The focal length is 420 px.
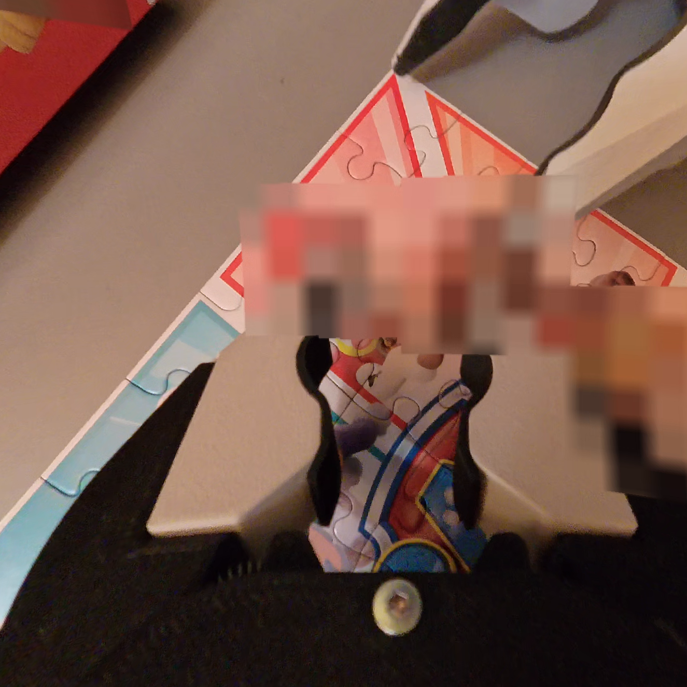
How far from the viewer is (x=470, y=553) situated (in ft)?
0.462

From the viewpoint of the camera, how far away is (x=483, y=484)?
0.068m

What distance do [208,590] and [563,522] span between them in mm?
50

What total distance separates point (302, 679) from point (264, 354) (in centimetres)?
6.4

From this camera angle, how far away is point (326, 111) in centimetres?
16.2

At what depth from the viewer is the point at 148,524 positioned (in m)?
0.069

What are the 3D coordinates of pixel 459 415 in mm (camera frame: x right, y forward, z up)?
(43, 146, -25)

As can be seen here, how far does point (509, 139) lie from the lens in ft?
0.512

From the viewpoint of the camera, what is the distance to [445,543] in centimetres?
14.2

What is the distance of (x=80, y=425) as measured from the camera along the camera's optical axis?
0.155 meters

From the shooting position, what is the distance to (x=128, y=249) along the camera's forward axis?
16.1 cm

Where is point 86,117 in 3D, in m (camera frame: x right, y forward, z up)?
(-0.092, 0.168, 0.085)

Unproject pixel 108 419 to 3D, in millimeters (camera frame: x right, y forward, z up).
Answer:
(-75, 155, -24)

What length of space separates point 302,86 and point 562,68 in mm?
109

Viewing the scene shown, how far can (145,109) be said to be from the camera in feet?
0.547

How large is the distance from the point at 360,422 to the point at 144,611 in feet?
0.311
